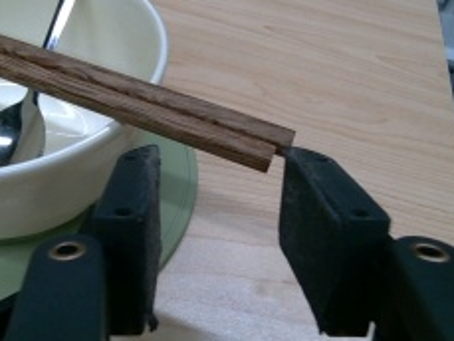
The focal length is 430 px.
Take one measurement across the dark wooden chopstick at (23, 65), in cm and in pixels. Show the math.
True span ≈ 1.2 cm
Edge pixels: (18, 83), (30, 47)
Span in pixels = √((30 - 18)² + (83 - 47)²) = 38 px
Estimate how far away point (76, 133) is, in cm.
19.6
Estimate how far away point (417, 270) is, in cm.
6.5
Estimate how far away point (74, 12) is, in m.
0.185
